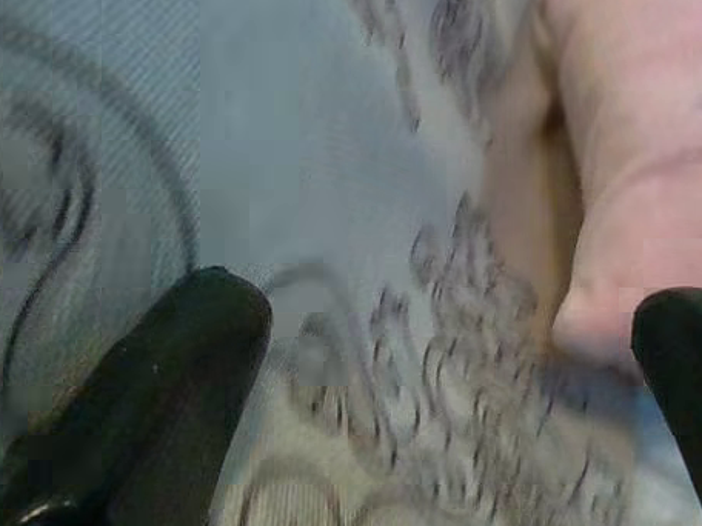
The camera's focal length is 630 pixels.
What's the depth of the grey-patterned quilt located at (91, 125) in this frame? Roughly is fine.
Its depth is about 9 cm.
What's the depth of the surface at (176, 471) in this frame? Roughly is fine.
Its depth is about 7 cm.
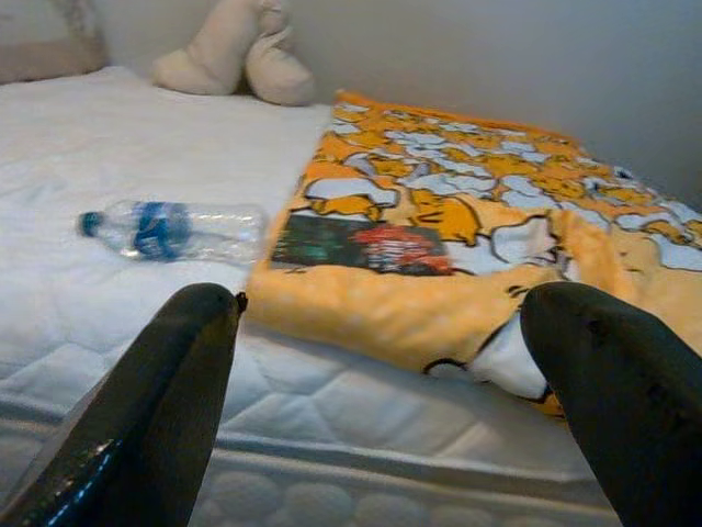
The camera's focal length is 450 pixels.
What's the depth of the dark packet located at (361, 244) in this frame? Roughly is fine.
Its depth is about 51 cm.
What's the depth of the surface at (344, 133) in this frame? Roughly is fine.
Its depth is about 102 cm.
